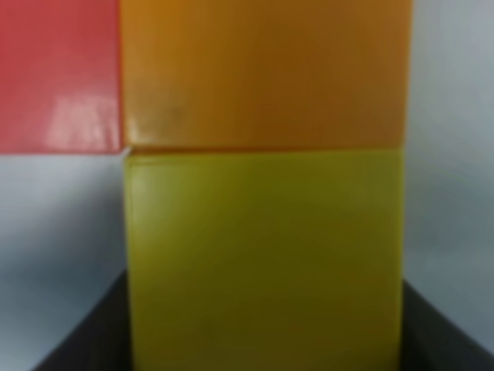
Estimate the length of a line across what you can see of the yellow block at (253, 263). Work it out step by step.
Real size ≈ 4.1 cm
Edge pixels: (128, 263), (400, 263)
Apparent size = 400 - 128 = 272 px
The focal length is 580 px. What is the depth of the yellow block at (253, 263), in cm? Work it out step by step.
Distance from the camera = focal length · real size / apparent size = 580 · 4.1 / 272 = 8.7 cm
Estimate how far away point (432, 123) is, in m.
0.118
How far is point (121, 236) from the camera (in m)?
0.118
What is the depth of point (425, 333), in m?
0.086
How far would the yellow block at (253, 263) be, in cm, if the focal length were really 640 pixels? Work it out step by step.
Distance from the camera = focal length · real size / apparent size = 640 · 4.1 / 272 = 9.6 cm
